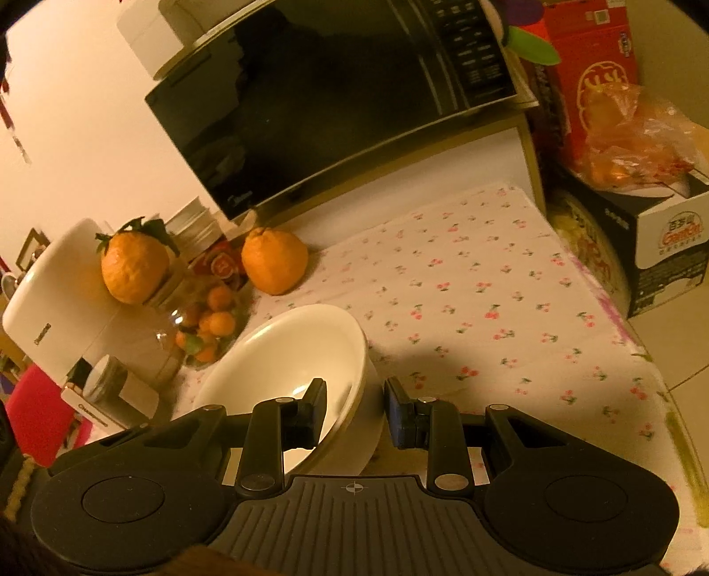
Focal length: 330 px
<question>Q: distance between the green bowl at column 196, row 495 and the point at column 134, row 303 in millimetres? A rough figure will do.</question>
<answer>I can't see the green bowl here.</answer>
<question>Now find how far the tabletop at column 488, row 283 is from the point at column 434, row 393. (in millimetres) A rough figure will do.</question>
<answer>127 mm</answer>
